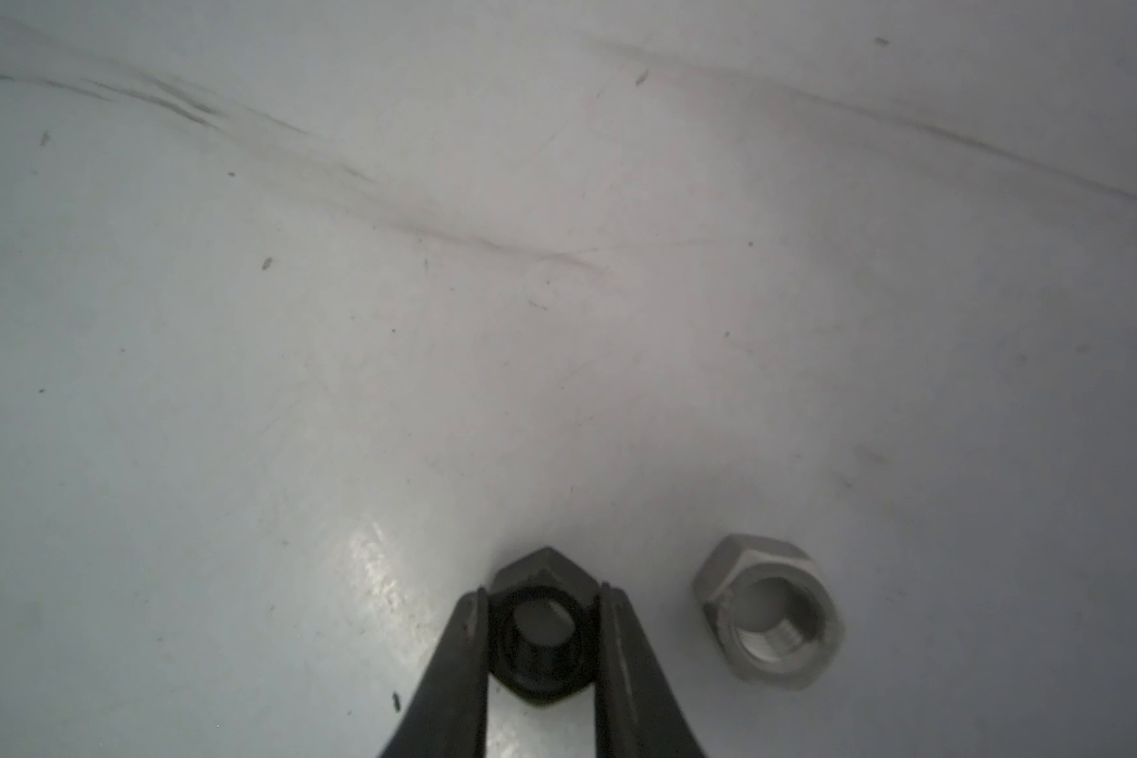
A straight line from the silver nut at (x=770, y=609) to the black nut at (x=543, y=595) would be 0.05 metres long.
